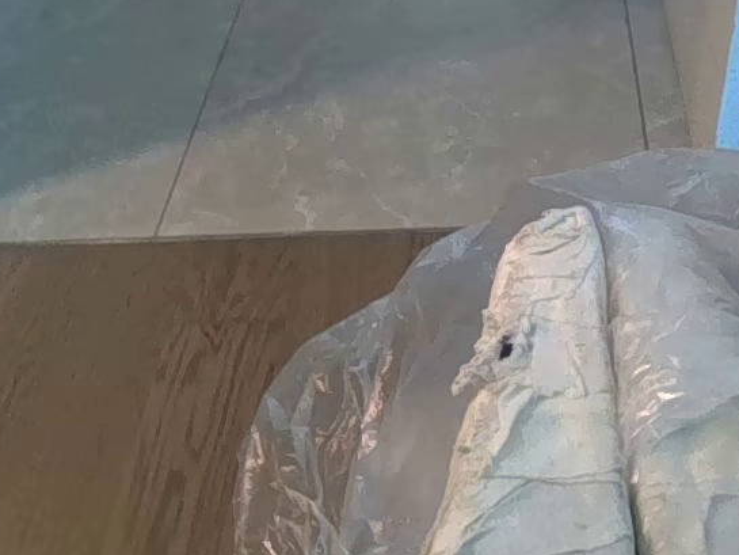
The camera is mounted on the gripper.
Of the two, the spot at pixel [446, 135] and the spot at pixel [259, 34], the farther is the spot at pixel [259, 34].
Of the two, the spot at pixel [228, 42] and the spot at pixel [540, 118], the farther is the spot at pixel [228, 42].
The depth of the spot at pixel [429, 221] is 1.051 meters.
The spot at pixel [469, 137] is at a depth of 1.146 meters.
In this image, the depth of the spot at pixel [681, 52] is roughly 1.121 meters.
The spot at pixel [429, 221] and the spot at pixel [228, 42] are 0.512 meters apart.
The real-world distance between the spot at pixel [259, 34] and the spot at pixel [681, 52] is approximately 0.635 meters.
